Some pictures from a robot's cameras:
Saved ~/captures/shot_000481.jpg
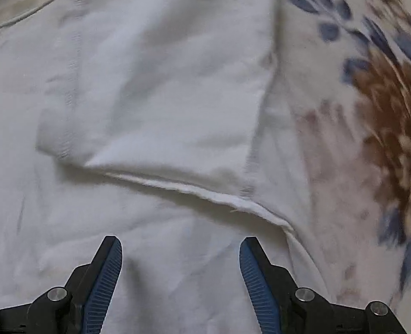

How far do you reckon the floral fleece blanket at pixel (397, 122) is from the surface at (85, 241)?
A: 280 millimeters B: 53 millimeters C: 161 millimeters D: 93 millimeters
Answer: A
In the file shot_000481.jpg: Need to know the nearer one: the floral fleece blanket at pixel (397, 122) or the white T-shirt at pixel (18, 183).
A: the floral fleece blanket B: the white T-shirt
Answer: B
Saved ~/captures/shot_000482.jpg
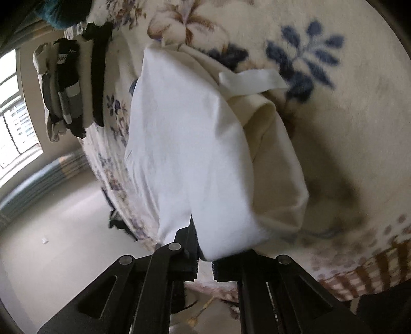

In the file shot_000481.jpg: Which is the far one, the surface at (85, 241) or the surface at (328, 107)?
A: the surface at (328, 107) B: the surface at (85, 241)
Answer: A
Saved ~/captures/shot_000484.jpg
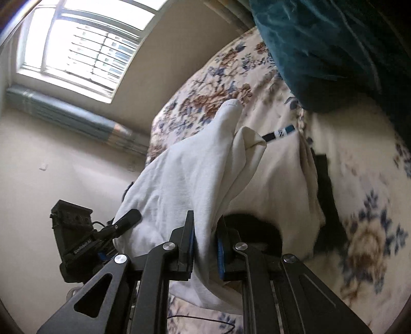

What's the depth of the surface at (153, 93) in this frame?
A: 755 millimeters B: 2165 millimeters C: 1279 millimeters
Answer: C
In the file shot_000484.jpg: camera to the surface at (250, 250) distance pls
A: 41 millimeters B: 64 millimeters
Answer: B
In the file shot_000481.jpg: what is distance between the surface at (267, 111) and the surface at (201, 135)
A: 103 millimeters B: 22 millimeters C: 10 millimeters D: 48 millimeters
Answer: D
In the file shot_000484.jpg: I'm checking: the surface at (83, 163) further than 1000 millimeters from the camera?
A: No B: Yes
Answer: B
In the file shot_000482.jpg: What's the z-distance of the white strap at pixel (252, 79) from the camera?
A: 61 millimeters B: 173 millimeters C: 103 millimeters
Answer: C
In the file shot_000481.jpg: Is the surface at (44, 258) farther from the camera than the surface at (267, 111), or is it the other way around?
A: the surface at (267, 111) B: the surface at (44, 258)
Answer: A
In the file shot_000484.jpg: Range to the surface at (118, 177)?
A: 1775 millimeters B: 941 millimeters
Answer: A
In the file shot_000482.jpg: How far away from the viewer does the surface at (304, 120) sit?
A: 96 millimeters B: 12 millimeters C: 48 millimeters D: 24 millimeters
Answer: A
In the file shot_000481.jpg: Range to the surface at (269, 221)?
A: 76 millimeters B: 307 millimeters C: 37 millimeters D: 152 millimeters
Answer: D
